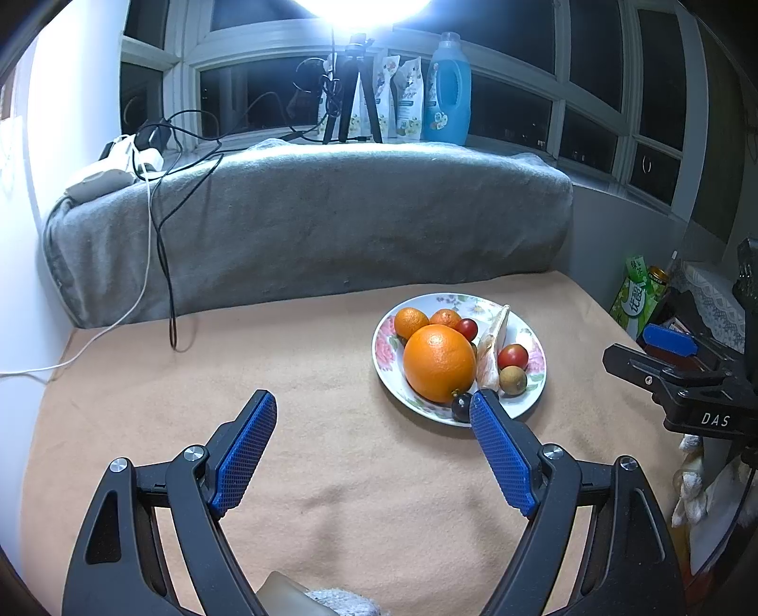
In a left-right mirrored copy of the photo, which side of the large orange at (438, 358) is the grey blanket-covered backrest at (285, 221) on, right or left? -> right
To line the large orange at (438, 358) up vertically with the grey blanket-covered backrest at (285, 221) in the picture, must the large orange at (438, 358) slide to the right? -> no
